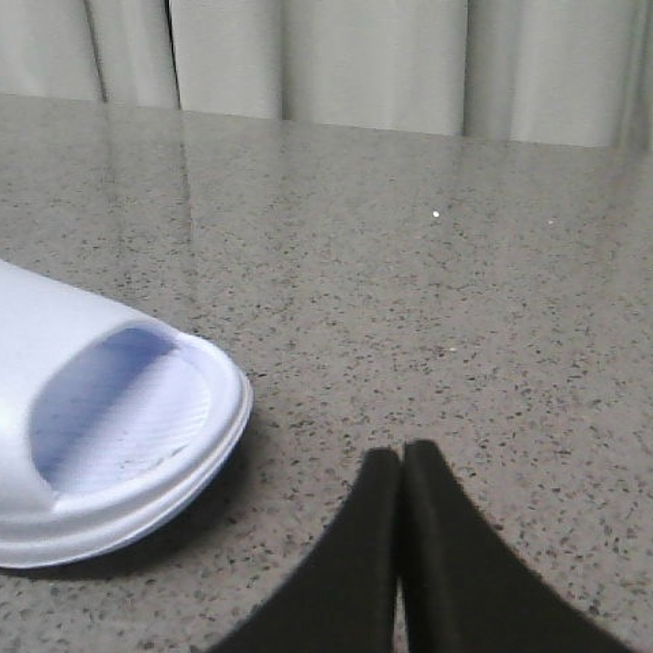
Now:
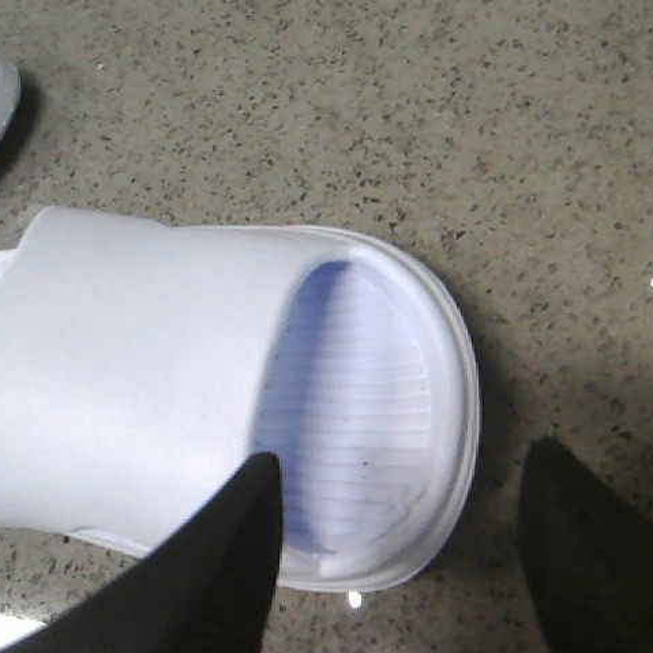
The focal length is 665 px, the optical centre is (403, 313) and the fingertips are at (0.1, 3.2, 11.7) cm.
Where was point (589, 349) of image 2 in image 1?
[335, 450]
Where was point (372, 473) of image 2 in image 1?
[130, 466]
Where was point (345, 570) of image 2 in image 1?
[74, 507]
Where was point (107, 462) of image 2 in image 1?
out of view
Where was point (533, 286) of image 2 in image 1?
[306, 411]
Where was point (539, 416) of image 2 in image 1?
[283, 483]
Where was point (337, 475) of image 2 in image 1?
[100, 465]
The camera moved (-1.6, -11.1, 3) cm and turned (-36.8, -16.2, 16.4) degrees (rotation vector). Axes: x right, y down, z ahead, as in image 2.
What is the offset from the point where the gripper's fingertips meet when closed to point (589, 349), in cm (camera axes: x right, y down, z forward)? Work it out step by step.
Same point in image 1: (335, 450)
Lens distortion: small
Corrected for the turn = (335, 450) rotated by (36.8, 16.2, -16.4) degrees = (509, -12)
Parallax in y = -12 − 349 = -361 px
Pixels from centre = -12 − 313 = -325 px
Depth = (focal length × move down − pixels from centre × move ahead) / parallax = (665 × (-11.1) − (-325) × 3) / (-361) = (-7381.5 − (-975)) / (-361) = -6406.5 / (-361) = 17.7 cm
Right of the camera = (x − centre x) × depth / focal length = (589 − 403) × 17.7 / 665 = 5.0 cm
Down from the camera = (y − centre y) × depth / focal length = (349 − 313) × 17.7 / 665 = 1.0 cm
Offset = (right, down, depth) − fingertips = (5.0, 1.0, 17.7) − (0.1, 3.2, 11.7) = (4.9, -2.2, 6.0) cm
Would closing now pinch that exact spot? no
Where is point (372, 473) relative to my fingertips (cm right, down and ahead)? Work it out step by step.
Same point in image 1: (130, 466)
Lens distortion: small
Corrected for the turn = (130, 466) rotated by (36.8, 16.2, -16.4) degrees = (319, 72)
Parallax in y = 72 − 473 = -401 px
Pixels from centre = 72 − 313 = -241 px
Depth = (focal length × move down − pixels from centre × move ahead) / parallax = (665 × (-11.1) − (-241) × 3) / (-401) = (-7381.5 − (-723)) / (-401) = -6658.5 / (-401) = 16.6 cm
Right of the camera = (x − centre x) × depth / focal length = (372 − 403) × 16.6 / 665 = -0.8 cm
Down from the camera = (y − centre y) × depth / focal length = (473 − 313) × 16.6 / 665 = 4.0 cm
Offset = (right, down, depth) − fingertips = (-0.8, 4.0, 16.6) − (0.1, 3.2, 11.7) = (-0.9, 0.8, 4.9) cm
Would closing now pinch that exact spot? no
